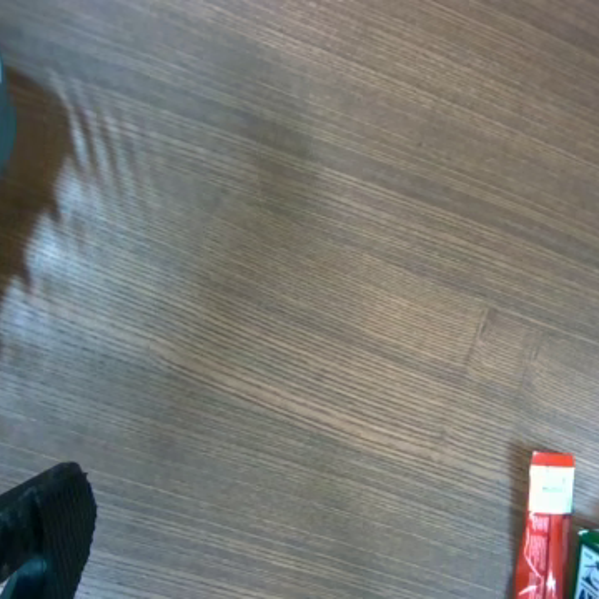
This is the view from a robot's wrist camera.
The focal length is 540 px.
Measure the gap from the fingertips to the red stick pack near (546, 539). I'd put it at 9.8 in.
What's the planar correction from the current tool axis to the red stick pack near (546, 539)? Move the gripper 4.0 in to the right and 7.0 in down.
